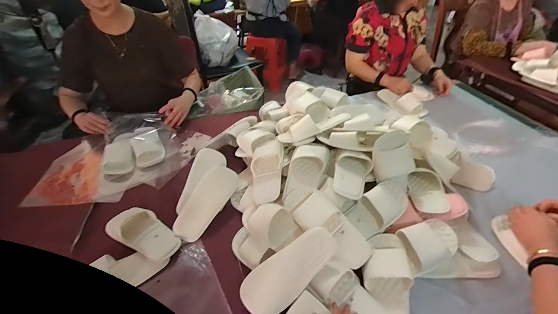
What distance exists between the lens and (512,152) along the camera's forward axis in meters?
0.923

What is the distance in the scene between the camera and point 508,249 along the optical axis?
65.9cm

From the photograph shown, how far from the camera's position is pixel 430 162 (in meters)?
0.741

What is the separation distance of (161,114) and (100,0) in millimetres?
432

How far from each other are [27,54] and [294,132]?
191.0cm

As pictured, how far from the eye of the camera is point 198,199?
71.4cm

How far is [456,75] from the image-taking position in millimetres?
1344

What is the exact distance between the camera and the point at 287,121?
934mm

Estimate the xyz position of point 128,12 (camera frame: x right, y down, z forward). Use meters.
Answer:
(-0.591, -0.569, 1.064)

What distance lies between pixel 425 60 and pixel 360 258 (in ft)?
3.857

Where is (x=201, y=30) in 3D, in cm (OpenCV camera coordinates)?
(-55.0, -90.7, 193.0)

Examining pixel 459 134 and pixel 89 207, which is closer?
pixel 89 207

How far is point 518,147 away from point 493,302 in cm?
61.7

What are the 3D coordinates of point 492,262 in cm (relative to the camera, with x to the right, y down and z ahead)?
(50.5, 25.0, 63.9)

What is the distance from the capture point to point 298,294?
561 mm

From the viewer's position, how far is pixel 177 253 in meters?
0.669

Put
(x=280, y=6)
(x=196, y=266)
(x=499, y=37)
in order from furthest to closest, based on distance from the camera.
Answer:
(x=280, y=6), (x=499, y=37), (x=196, y=266)

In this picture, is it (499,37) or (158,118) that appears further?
(499,37)

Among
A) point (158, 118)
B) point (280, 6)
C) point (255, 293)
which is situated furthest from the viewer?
point (280, 6)

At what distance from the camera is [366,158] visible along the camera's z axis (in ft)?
2.462

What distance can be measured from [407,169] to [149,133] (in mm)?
870

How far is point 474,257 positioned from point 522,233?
0.389ft

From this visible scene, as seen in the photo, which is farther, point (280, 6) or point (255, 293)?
point (280, 6)
